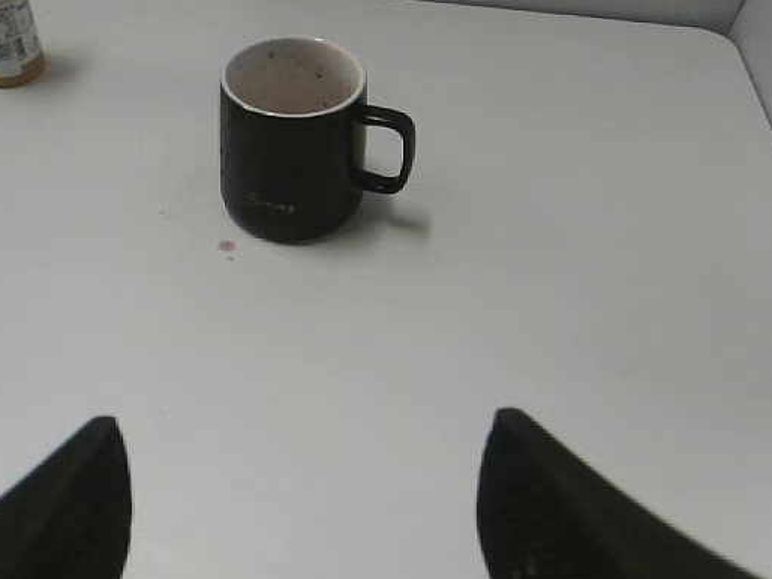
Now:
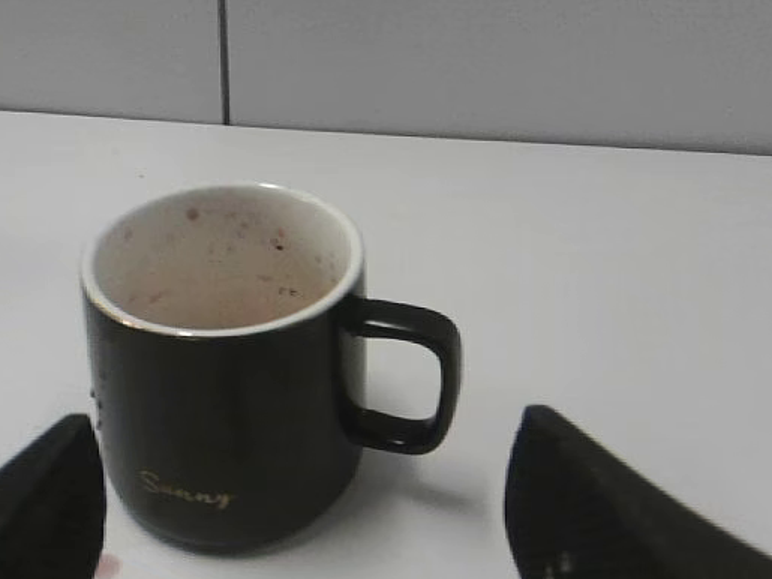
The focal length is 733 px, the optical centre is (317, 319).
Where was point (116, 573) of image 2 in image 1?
[233, 249]
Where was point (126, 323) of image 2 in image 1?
[245, 107]
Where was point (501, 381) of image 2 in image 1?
[448, 165]
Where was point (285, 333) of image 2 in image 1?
[325, 118]
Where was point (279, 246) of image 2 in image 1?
[319, 75]
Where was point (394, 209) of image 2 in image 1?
[394, 53]
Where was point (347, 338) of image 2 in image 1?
[355, 125]
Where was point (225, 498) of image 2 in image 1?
[291, 208]
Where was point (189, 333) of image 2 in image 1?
[277, 115]
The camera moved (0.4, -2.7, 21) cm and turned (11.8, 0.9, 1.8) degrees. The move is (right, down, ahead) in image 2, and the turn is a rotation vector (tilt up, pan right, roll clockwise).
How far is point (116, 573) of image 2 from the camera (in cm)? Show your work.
In image 1: (233, 249)
Lens distortion: small
With the camera's turn undone = (233, 249) rotated by (-11.8, -0.9, -1.8) degrees = (221, 403)
Shift in y = 403 − 573 = -170 px
Pixels from centre = 403 − 319 = 84 px
Depth = (focal length × move down − pixels from centre × move ahead) / shift = (733 × (-2.7) − 84 × 21) / (-170) = (-1979.1 − 1764) / (-170) = -3743.1 / (-170) = 22.0 cm
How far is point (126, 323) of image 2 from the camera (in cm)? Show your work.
In image 1: (245, 107)
Lens distortion: small
With the camera's turn undone = (245, 107) rotated by (-11.8, -0.9, -1.8) degrees = (232, 266)
Shift in x = 232 − 126 = 106 px
Pixels from centre = 232 − 317 = -85 px
Depth = (focal length × move right − pixels from centre × move ahead) / shift = (733 × 0.4 − (-85) × 21) / 106 = (293.2 − (-1785)) / 106 = 2078.2 / 106 = 19.6 cm
